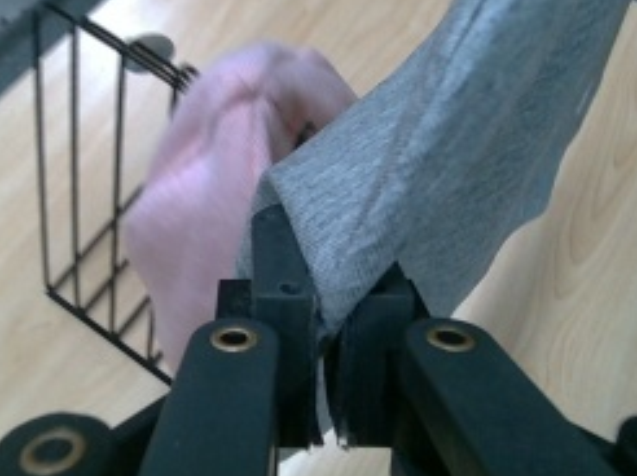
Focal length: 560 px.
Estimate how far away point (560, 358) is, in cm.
33.4
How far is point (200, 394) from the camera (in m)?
0.062
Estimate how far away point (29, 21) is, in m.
1.448
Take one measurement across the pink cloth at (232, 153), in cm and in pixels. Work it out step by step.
Physical span ≈ 12.6 cm
Opposite edges: (146, 286), (300, 50)
Apparent span = sqrt((300 - 146)^2 + (286 - 50)^2) = 282 px
